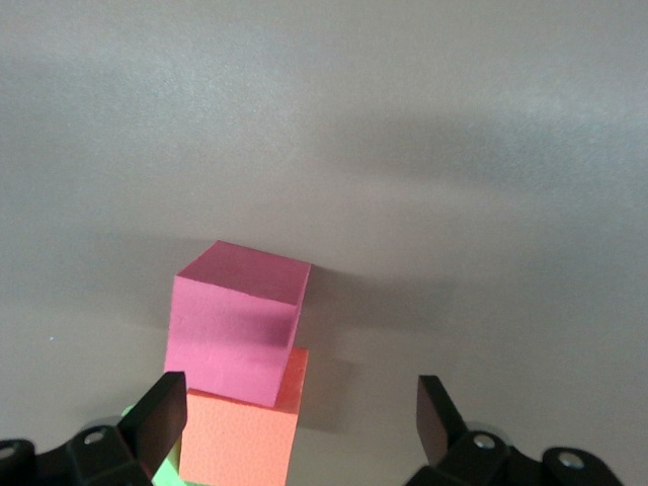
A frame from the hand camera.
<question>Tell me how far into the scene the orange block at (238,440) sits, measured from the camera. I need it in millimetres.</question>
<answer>about 208 millimetres</answer>
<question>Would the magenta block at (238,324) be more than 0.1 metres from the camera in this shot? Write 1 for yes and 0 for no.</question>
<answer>1</answer>
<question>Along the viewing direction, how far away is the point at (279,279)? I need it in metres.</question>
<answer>about 0.210 metres</answer>
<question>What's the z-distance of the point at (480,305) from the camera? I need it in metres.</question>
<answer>about 0.244 metres</answer>
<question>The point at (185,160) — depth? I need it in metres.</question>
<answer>about 0.225 metres</answer>
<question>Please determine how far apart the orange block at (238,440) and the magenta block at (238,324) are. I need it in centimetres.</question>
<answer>about 6.8 centimetres</answer>
